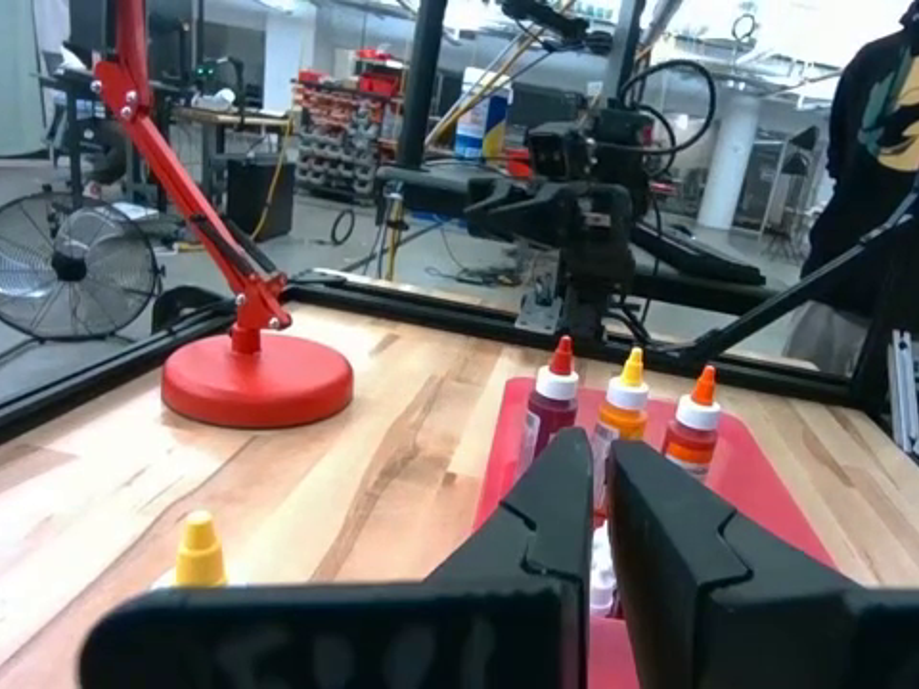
sideways and vertical correction to aim the gripper at the red tray near column 770, row 506? Reply in plain English.
=> 0.161 meters right and 0.223 meters down in the end effector's frame.
how far in front of the tool tip is the red tray near column 770, row 506, along the approach
Tell me briefly.
=> That'd be 0.316 meters.
Is the gripper going to be short of the white cap near column 694, row 414 even after moving 0.2 meters in the direction it points?
=> Yes
